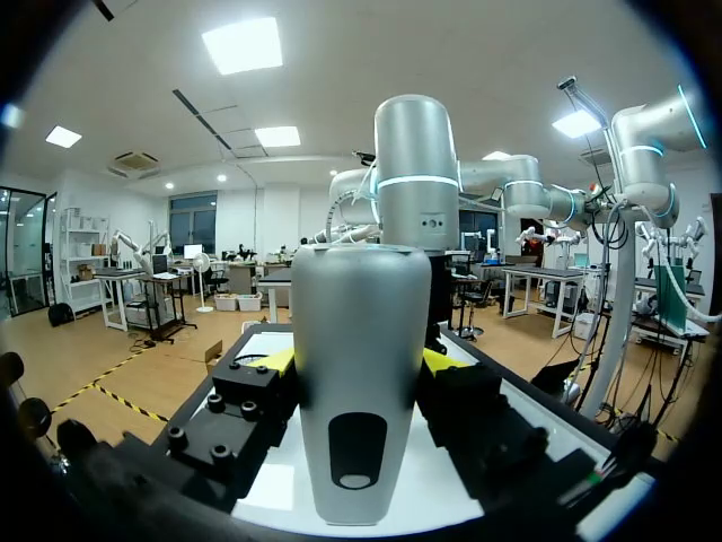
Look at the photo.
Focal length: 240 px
distance camera the probe located at x=359, y=395
Answer:
0.08 meters
what depth is the surface at x=429, y=182 at
Answer:
0.24 meters
So which is further, the surface at x=256, y=242 or the surface at x=210, y=117?
Answer:
the surface at x=256, y=242
